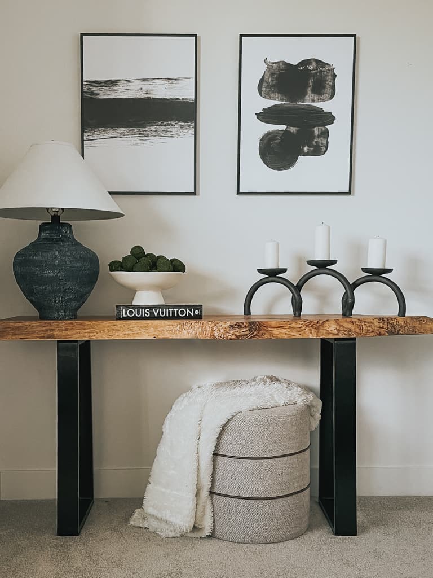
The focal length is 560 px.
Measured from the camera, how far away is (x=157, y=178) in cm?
229

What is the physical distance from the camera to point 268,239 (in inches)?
91.8

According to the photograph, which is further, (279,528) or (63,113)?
(63,113)

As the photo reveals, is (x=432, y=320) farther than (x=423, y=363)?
No

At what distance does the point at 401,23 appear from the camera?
2.30 metres

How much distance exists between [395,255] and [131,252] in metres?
1.11

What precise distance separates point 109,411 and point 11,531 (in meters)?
0.57

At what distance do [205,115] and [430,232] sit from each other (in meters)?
1.06

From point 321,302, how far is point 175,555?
3.70 ft

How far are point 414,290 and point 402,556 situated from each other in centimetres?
104

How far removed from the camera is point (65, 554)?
183cm

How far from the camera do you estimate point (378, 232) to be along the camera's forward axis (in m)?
2.34

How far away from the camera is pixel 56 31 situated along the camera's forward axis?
2260mm

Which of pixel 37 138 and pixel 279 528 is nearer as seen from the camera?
pixel 279 528

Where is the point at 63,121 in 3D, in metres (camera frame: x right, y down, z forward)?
(-0.63, -0.69, 2.28)

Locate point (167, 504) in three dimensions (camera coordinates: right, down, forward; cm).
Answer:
(-17, 76, 197)

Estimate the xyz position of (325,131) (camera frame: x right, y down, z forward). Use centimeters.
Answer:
(45, -65, 229)

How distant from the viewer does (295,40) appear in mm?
2271

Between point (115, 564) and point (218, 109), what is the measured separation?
173cm

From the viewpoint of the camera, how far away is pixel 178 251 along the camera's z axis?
2326 mm

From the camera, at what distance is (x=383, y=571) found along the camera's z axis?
1.73m
